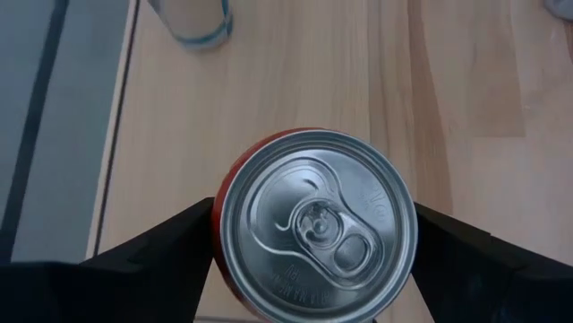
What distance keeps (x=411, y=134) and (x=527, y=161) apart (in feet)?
0.316

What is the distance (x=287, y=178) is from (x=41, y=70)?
1.648 meters

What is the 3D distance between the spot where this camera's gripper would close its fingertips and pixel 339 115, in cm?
12.3

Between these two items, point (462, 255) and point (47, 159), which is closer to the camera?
point (462, 255)

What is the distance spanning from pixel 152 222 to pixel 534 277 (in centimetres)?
21.3

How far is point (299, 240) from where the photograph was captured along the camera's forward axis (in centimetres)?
8.0

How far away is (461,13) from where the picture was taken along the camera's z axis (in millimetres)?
272

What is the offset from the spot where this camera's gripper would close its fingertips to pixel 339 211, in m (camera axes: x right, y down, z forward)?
(0.004, -0.006, -0.028)

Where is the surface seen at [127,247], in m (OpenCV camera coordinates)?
(-0.037, 0.019, 0.066)

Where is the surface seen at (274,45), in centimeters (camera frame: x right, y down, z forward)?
(-1.1, -9.5, 23.2)

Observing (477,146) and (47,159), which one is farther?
(47,159)

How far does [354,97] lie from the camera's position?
21.8cm

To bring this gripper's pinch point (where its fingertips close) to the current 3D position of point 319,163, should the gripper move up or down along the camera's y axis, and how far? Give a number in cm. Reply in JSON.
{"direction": "up", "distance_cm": 1.9}

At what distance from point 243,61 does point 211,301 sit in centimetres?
17.9

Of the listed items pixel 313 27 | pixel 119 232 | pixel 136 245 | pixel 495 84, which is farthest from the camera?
pixel 495 84

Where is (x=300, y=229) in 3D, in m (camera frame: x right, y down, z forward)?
(0.003, 0.018, 0.081)

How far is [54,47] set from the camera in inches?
50.17

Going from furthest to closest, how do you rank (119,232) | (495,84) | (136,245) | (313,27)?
(495,84) → (313,27) → (119,232) → (136,245)

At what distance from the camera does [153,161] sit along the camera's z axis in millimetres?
219

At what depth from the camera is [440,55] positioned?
0.871ft

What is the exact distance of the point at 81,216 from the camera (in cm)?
110.9

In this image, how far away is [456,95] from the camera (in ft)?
0.841

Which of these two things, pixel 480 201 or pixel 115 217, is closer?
pixel 115 217

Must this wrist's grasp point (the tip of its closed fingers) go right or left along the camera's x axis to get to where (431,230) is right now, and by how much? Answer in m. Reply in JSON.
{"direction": "right", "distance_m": 0.032}

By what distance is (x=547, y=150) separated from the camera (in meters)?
0.240

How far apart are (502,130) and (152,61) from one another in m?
0.302

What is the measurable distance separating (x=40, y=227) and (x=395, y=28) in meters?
1.406
